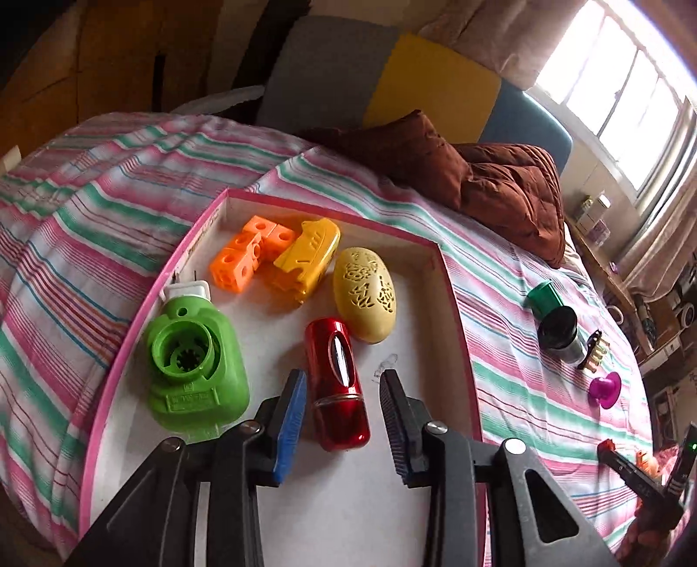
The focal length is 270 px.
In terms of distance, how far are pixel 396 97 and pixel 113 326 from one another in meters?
0.93

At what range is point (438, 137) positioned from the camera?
11.85 inches

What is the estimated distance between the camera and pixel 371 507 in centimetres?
11.1

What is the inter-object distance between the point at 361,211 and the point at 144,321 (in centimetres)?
23.6

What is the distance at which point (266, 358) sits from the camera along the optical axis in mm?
147

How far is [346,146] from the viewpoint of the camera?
0.34 meters

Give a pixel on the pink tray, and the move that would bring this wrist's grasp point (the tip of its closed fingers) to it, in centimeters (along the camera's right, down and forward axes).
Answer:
(452, 301), offset (8.0, -3.7, 5.3)

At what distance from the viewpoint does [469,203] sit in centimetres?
34.5

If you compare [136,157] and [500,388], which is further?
[136,157]

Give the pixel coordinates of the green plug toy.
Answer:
[194, 363]

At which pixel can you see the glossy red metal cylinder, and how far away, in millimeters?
[337, 384], 128 millimeters

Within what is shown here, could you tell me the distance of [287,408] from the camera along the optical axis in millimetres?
87

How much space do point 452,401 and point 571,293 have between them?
447 millimetres

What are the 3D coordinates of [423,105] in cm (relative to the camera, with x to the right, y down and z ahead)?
(26.0, -64.0, 66.0)

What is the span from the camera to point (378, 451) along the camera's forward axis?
0.432 feet

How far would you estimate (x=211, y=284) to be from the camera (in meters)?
0.16

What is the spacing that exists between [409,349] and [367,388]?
45mm

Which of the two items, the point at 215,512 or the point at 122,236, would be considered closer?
the point at 215,512

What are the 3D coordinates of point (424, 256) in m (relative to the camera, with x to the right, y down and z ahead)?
(0.071, -0.041, 0.221)

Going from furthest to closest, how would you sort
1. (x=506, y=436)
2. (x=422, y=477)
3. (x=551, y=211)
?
(x=551, y=211), (x=506, y=436), (x=422, y=477)
